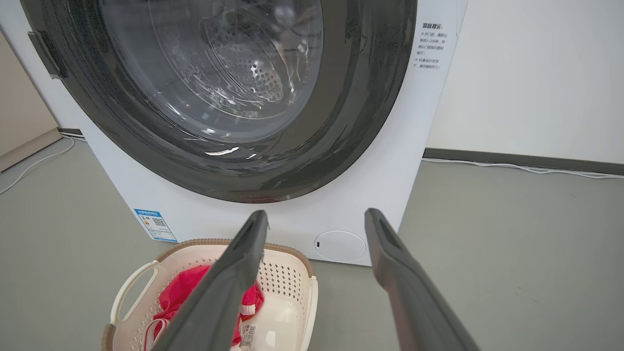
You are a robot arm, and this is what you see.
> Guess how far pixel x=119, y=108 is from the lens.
15.3 inches.
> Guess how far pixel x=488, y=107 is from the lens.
33.0 inches.
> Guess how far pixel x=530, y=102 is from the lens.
31.4 inches.
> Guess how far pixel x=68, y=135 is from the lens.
45.7 inches.
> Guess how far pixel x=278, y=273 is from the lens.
19.0 inches.
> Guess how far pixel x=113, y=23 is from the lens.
13.3 inches.
